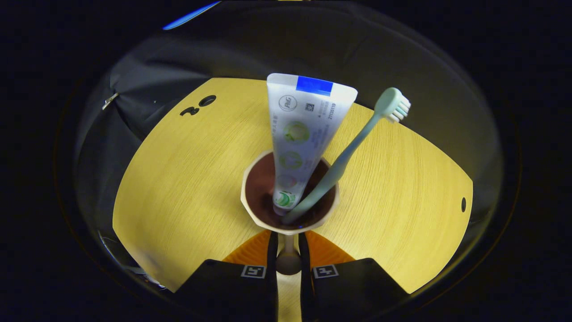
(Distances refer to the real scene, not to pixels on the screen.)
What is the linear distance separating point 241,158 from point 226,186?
64 mm

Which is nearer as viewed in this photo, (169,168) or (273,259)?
(273,259)

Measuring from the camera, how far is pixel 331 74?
23.7 cm

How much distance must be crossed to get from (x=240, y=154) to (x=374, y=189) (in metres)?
0.25

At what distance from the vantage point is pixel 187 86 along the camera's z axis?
1.255 feet

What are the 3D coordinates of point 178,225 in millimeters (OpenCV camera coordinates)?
(-206, 131, 193)

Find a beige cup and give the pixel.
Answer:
(250,210)

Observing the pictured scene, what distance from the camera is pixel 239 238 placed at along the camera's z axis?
189 mm

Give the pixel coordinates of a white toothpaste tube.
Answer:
(301, 129)

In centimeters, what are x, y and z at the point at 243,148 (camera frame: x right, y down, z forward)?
(-8.2, -3.6, 26.2)

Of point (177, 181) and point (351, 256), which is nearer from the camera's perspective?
point (351, 256)

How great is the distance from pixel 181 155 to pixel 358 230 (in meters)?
0.39

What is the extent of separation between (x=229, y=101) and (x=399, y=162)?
446mm

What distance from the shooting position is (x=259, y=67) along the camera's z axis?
298 mm

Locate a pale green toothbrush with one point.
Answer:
(353,147)

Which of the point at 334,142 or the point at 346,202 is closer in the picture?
the point at 346,202

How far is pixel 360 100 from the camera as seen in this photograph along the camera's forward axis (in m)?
0.28

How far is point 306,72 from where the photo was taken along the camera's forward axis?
26.6 cm

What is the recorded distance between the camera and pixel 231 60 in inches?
11.21

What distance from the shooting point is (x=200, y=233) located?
190 mm
